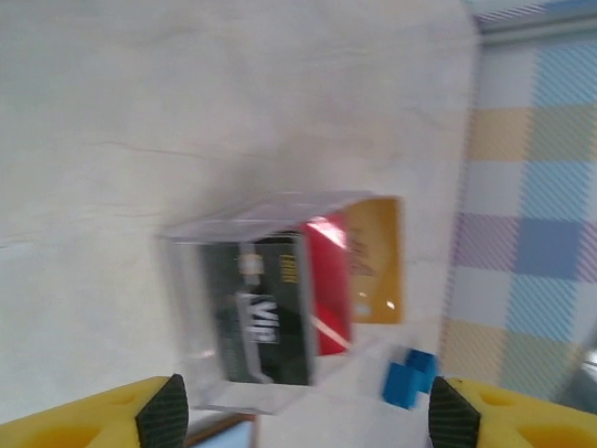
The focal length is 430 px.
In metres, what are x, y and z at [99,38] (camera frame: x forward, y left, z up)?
(0.185, 0.084, 0.078)

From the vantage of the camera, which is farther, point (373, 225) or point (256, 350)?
point (373, 225)

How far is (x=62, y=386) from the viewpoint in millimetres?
182

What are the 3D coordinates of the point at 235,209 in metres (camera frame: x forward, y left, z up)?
(0.260, 0.037, 0.009)

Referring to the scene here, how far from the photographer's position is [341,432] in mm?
399

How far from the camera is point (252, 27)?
0.259 metres

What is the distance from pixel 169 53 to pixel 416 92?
33.2 centimetres

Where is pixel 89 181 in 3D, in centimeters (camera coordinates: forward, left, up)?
(18.6, 8.9, 1.8)

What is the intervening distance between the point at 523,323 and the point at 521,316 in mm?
12

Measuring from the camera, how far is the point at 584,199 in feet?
2.054

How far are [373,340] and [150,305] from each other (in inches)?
11.00

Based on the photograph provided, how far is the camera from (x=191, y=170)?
9.07 inches

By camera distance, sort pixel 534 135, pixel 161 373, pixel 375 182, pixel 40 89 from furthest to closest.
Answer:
pixel 534 135 → pixel 375 182 → pixel 161 373 → pixel 40 89

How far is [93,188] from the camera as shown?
0.187 metres

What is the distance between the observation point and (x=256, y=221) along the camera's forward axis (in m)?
0.236

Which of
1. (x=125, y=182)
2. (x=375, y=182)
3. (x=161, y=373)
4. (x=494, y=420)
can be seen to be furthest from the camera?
(x=375, y=182)

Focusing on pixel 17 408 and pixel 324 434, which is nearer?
pixel 17 408

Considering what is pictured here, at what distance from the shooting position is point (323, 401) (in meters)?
0.366

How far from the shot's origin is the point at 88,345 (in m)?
0.191

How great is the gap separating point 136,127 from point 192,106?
3.7 centimetres

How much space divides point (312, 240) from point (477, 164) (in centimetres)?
56.8

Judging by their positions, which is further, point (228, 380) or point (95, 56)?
point (228, 380)
